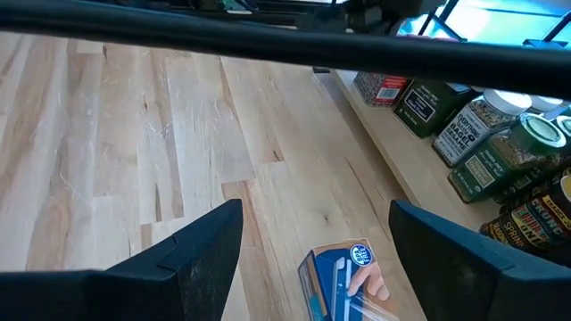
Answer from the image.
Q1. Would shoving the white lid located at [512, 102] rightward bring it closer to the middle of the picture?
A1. no

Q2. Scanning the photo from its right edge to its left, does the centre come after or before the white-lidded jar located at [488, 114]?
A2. after

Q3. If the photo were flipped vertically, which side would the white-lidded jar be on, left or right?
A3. right

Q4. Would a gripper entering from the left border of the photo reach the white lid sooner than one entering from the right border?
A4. no

